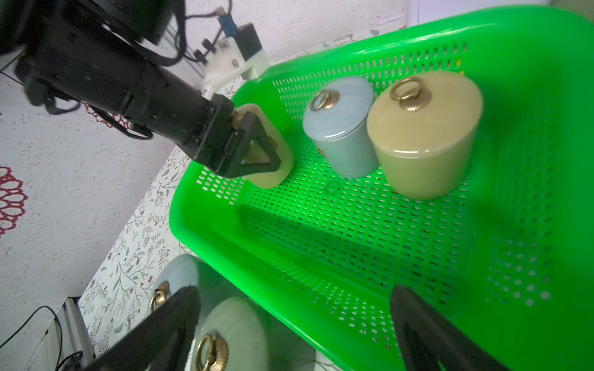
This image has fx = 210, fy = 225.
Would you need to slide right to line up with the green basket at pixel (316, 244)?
yes
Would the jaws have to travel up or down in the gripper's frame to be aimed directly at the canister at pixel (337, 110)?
up
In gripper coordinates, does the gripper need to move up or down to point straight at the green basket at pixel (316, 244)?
down
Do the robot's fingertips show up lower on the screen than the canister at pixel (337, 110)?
yes
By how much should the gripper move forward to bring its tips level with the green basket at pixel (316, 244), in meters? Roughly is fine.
approx. 0.14 m
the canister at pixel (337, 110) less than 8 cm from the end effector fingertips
no
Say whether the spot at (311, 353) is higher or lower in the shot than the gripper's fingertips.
lower
